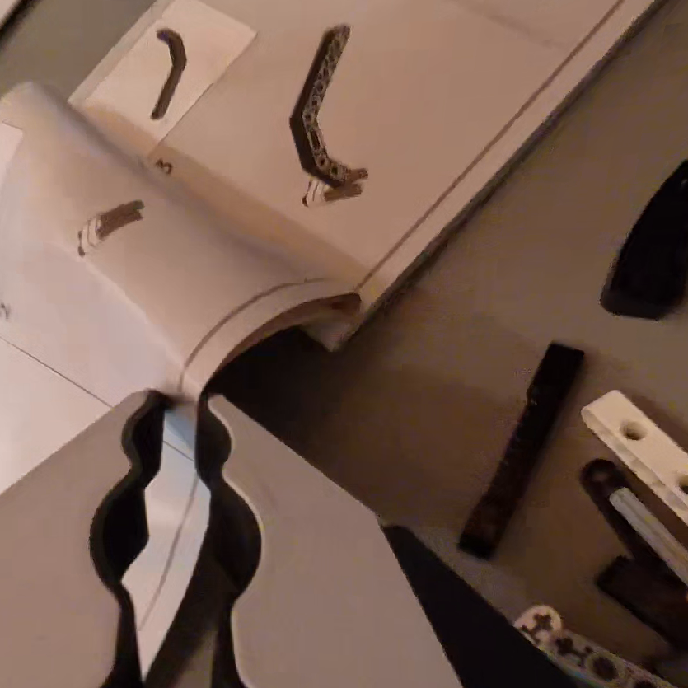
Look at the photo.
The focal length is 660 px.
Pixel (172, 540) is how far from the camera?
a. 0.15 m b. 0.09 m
a.
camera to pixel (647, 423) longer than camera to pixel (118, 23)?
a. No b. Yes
a.
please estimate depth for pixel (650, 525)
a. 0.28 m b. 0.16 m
b.
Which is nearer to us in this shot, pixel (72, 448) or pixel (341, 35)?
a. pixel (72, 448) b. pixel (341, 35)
a.
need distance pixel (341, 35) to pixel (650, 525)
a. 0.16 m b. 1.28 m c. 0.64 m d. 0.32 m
a.
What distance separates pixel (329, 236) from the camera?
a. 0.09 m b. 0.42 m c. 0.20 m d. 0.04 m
c.
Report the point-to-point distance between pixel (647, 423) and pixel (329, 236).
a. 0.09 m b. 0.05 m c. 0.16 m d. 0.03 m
a.
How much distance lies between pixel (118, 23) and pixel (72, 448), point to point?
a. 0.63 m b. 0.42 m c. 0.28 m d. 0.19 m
d.
